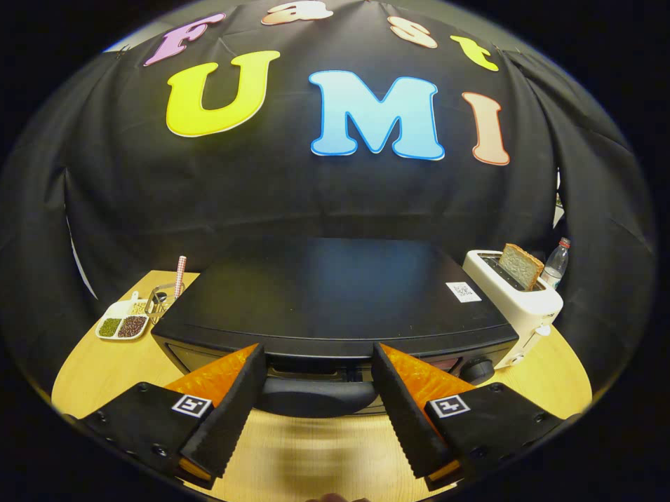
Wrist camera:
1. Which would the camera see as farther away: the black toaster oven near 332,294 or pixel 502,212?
Pixel 502,212.
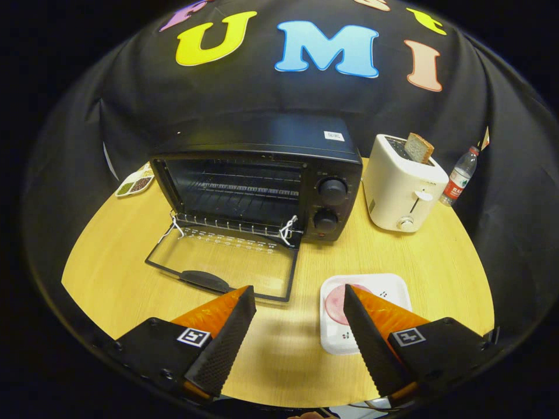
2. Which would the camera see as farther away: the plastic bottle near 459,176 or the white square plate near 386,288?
The plastic bottle.
